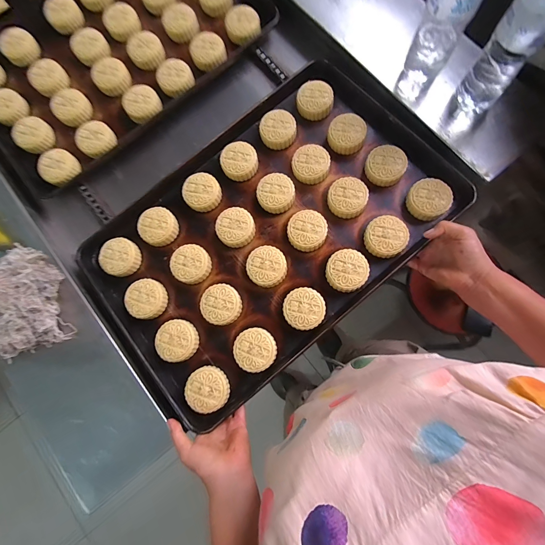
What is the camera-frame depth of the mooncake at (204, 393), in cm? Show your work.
Opposite edges: (206, 365), (206, 414)
Physical size parallel to the image plane: about 7.7 cm
Apparent size = 414 - 365 = 49 px
Focal length: about 300 px
Depth = focal length * physical size / apparent size = 300 * 7.7 / 49 = 47.1 cm
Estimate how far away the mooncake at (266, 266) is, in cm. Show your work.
Opposite edges: (266, 245), (266, 288)
Physical size parallel to the image plane: about 7.3 cm
Apparent size = 288 - 245 = 43 px
Depth = focal length * physical size / apparent size = 300 * 7.3 / 43 = 50.9 cm
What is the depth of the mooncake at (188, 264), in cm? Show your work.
Opposite edges: (169, 264), (212, 264)
Physical size parallel to the image plane: about 7.5 cm
Apparent size = 212 - 169 = 43 px
Depth = focal length * physical size / apparent size = 300 * 7.5 / 43 = 52.3 cm
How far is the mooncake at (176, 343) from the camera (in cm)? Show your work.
Opposite edges: (154, 341), (199, 341)
Physical size parallel to the image plane: about 7.4 cm
Apparent size = 199 - 154 = 45 px
Depth = focal length * physical size / apparent size = 300 * 7.4 / 45 = 49.3 cm
